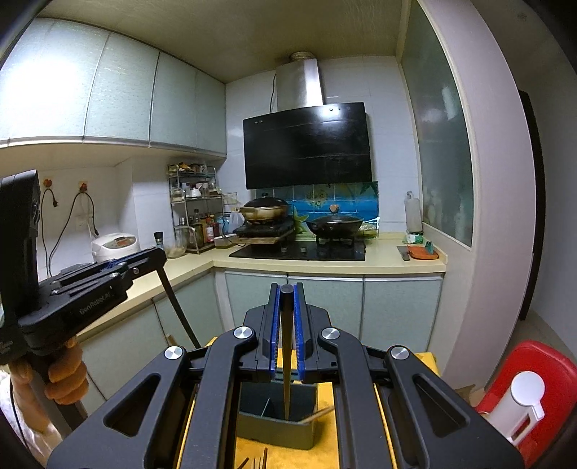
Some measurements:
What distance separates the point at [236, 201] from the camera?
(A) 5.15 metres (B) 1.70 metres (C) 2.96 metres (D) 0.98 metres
(B)
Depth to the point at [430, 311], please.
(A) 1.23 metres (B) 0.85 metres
(B)
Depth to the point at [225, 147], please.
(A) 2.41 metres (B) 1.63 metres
(B)
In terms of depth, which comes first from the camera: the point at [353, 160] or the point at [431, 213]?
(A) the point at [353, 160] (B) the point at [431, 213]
(B)
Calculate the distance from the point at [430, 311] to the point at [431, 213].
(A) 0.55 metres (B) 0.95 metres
(A)
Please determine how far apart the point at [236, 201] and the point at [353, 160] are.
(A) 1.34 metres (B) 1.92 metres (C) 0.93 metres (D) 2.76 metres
(C)
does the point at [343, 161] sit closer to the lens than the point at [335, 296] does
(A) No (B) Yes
(A)
